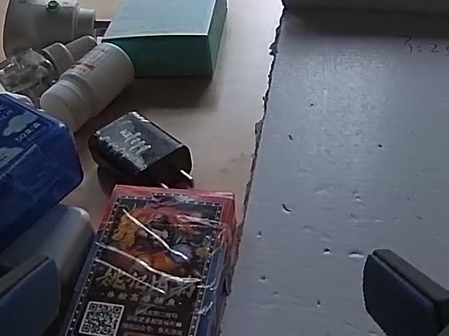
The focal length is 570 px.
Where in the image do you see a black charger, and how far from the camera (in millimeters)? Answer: [139, 152], 284mm
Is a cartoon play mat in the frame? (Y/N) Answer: N
